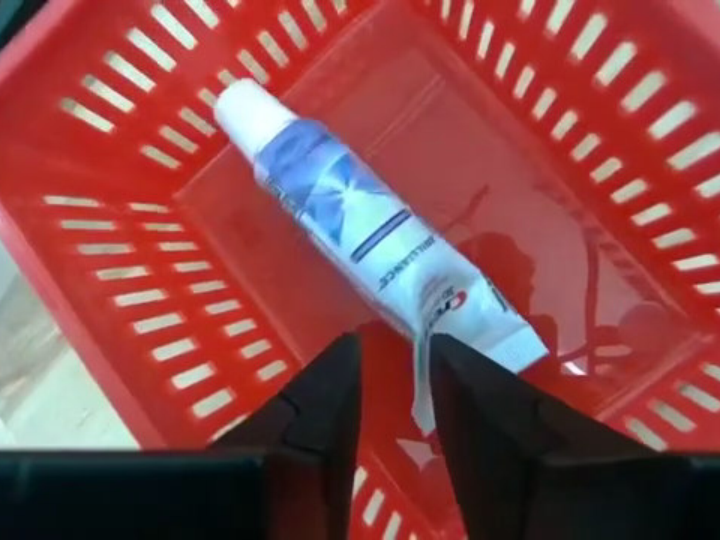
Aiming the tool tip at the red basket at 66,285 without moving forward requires 6.3 centimeters left and 2.3 centimeters up.
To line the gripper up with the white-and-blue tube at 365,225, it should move 0.8 centimeters left and 2.9 centimeters up.
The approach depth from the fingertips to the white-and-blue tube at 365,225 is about 0.8 centimeters.
